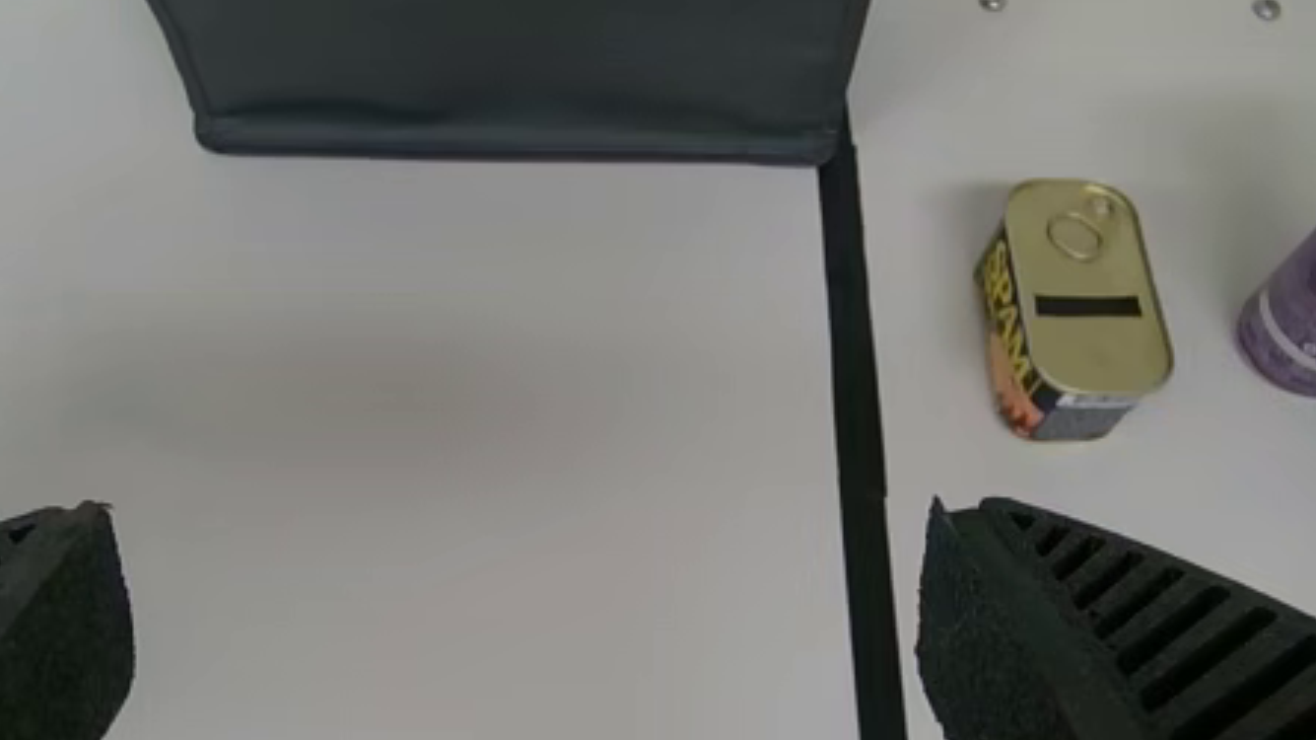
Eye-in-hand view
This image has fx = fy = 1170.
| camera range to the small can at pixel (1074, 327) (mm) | 456 |
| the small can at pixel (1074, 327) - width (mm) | 65 |
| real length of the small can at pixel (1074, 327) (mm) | 110 |
